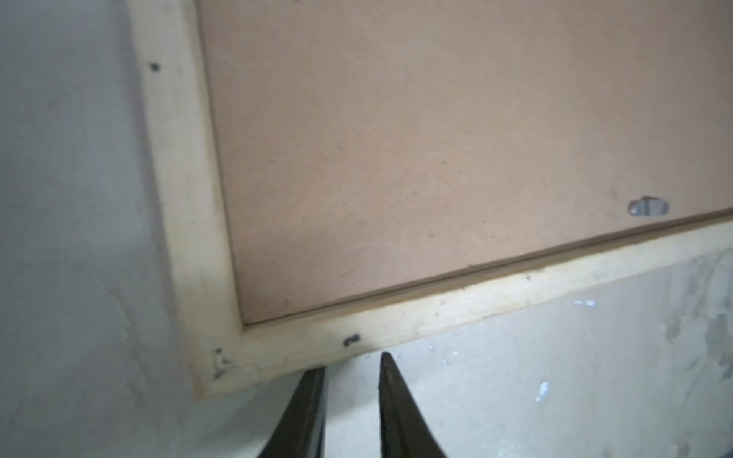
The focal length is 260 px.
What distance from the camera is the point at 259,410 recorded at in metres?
0.099

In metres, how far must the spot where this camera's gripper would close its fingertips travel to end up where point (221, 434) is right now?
0.054

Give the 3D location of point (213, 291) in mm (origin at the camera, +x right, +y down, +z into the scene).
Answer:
(-44, 21, 82)

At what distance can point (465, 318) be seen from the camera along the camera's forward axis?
97mm

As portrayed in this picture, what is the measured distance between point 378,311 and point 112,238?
0.093 meters

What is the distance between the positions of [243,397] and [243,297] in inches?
1.53

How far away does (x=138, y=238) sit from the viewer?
87mm

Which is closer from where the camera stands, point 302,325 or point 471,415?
point 302,325

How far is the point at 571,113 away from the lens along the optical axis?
117 millimetres

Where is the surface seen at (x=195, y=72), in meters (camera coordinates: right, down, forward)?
(-0.047, -0.042, 0.077)

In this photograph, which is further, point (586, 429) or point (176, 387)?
point (586, 429)

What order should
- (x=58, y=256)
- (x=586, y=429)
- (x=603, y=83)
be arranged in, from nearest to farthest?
(x=58, y=256), (x=603, y=83), (x=586, y=429)

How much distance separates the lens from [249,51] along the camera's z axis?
83 mm

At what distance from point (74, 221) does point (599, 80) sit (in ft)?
0.722

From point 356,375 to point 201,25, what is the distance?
0.430 feet

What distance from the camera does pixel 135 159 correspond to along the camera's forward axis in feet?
0.280

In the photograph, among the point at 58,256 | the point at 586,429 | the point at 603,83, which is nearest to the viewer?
the point at 58,256

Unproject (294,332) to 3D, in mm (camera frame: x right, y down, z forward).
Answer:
(-19, 35, 85)

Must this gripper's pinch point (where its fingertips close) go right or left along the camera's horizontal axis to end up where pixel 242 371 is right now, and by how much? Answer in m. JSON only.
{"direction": "left", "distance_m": 0.035}

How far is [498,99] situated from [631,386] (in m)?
0.183

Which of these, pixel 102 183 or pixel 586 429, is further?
pixel 586 429

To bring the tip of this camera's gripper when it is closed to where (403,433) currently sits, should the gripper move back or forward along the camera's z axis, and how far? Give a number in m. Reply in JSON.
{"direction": "back", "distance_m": 0.034}

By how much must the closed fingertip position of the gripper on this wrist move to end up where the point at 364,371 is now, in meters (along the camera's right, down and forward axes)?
(0.006, 0.008, 0.014)

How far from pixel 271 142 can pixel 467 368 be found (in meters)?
0.129

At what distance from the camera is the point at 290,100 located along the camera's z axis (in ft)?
0.282

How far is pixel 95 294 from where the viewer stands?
0.085m

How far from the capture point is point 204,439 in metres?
0.095
